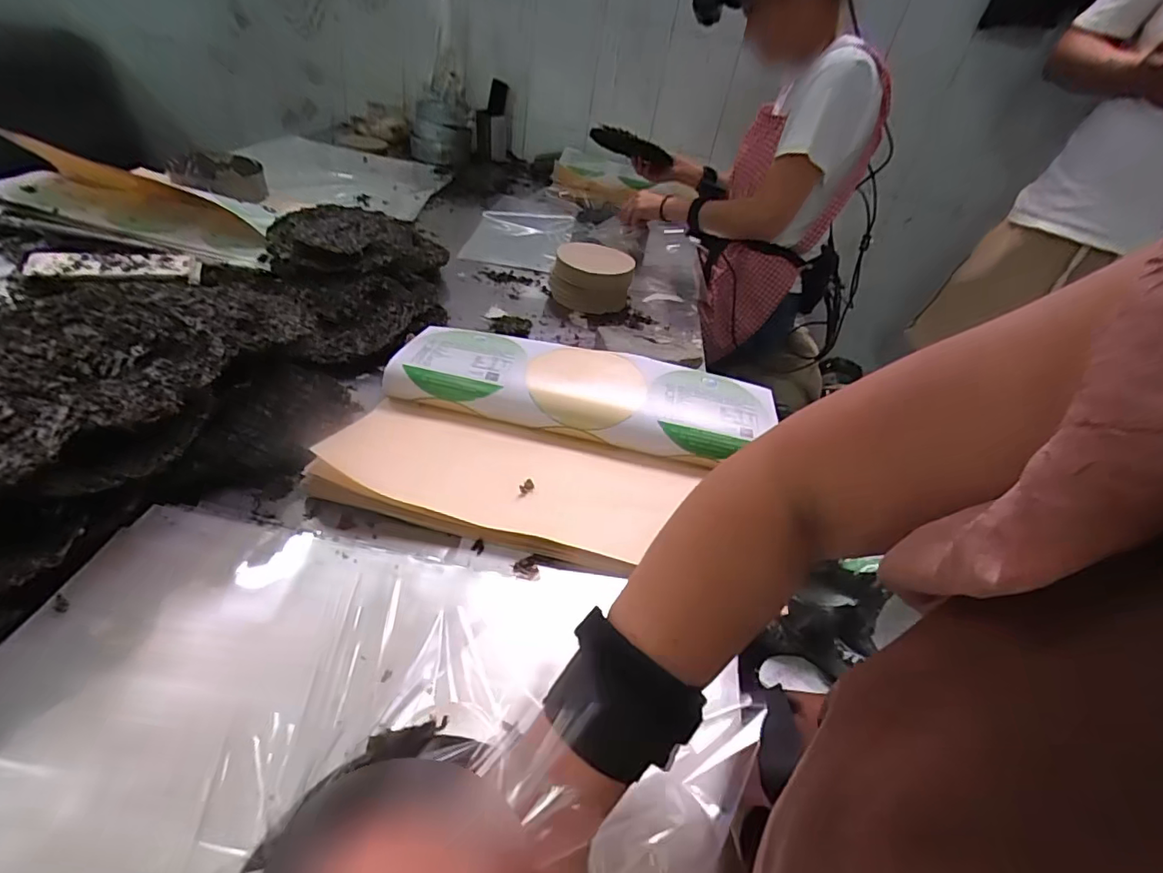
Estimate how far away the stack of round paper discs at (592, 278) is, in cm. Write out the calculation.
Opposite edges: (549, 277), (633, 277)
Real span: about 15.6 cm
Span in the image = 633 - 549 = 84 px
Focal length: about 540 px
Depth = focal length * real span / span in the image = 540 * 15.6 / 84 = 100.3 cm
